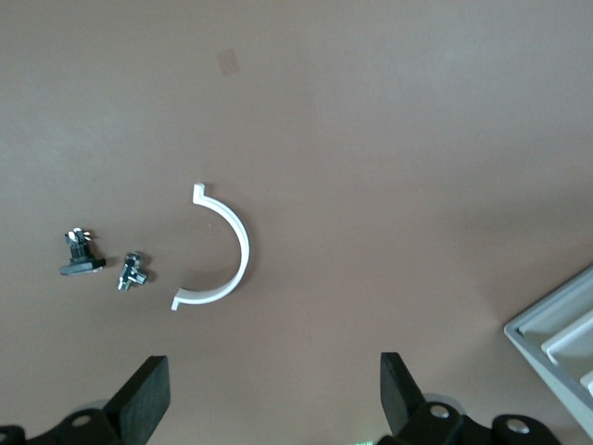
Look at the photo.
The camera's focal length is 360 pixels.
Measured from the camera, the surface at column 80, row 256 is 522 mm away.
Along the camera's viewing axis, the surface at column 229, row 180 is 510 mm out.
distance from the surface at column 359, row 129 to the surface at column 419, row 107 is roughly 85 mm
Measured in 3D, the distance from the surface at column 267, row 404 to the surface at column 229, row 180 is 380 mm.
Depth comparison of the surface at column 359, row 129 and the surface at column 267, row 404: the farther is the surface at column 267, row 404.
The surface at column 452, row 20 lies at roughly 454 mm from the camera.
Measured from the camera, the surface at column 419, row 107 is 481 mm away.
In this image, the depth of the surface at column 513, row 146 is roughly 491 mm.
